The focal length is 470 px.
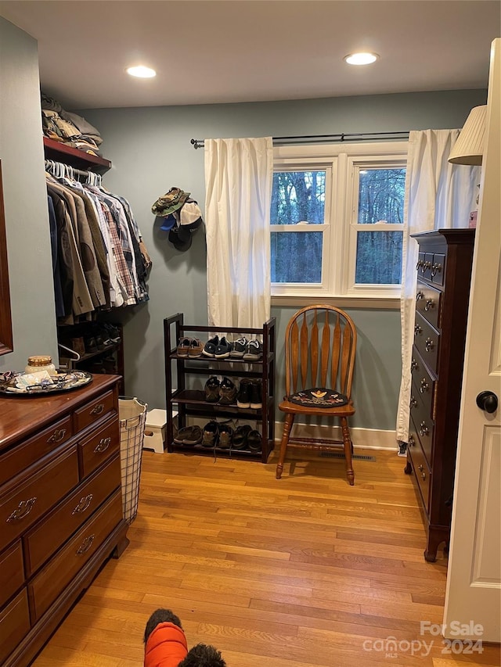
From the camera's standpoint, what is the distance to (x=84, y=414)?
181 centimetres

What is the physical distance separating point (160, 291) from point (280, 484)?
5.38 ft

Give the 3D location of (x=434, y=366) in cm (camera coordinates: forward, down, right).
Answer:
(213, 15, 84)

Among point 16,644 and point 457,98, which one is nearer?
point 16,644

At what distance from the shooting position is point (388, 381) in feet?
10.8

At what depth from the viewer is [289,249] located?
3352mm

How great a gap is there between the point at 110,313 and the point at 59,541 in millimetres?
2133

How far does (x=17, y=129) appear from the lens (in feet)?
6.92

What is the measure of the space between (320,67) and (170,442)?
2.54m

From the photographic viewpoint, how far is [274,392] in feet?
11.3

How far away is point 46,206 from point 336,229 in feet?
6.02

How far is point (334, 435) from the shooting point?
11.2 feet

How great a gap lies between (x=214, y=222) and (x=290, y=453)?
1.70 metres

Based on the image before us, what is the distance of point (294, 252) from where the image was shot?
3.35 metres

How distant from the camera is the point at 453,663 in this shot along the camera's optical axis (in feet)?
5.32

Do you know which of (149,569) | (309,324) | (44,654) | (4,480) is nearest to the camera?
(4,480)

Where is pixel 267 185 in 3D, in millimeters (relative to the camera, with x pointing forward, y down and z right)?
(3148, -998, 113)

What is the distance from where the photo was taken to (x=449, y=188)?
2920 millimetres

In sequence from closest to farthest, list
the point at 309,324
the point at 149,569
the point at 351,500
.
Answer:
1. the point at 149,569
2. the point at 351,500
3. the point at 309,324

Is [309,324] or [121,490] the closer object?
[121,490]

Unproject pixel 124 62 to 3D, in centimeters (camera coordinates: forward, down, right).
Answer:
(247, -143, -67)

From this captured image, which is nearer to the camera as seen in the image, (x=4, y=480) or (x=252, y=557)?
(x=4, y=480)

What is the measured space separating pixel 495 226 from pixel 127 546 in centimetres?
207
